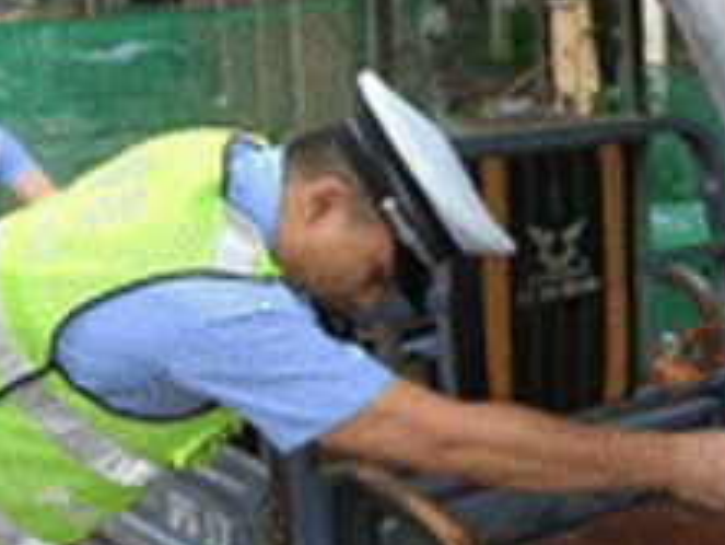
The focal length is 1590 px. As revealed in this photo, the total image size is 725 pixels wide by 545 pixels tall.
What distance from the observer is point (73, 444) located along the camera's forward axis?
243 centimetres

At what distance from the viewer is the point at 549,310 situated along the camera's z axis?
326 cm

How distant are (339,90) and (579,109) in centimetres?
815

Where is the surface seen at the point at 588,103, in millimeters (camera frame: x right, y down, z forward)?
(568, -423, 3970)

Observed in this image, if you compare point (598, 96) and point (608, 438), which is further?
point (598, 96)

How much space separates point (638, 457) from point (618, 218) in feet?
3.95

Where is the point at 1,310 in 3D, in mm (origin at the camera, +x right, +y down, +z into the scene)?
(-529, 56, 2351)

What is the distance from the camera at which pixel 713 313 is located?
3567 mm

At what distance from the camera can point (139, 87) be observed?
11.3 meters

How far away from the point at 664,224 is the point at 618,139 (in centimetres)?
131

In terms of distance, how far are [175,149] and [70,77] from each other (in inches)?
330

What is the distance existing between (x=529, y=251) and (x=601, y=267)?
199 mm

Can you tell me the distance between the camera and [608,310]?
3350 millimetres

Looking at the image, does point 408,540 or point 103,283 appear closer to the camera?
point 103,283

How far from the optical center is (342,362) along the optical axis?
2182 mm

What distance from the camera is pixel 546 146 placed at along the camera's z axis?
317cm

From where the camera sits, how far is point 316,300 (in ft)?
7.92

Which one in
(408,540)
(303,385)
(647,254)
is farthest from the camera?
(647,254)

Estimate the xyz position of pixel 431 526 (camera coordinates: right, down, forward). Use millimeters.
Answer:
(108, 395, 2463)

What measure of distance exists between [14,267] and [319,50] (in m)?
10.4

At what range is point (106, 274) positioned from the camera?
7.40 feet

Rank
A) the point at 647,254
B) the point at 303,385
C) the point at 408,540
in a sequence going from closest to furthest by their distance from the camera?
the point at 303,385, the point at 408,540, the point at 647,254
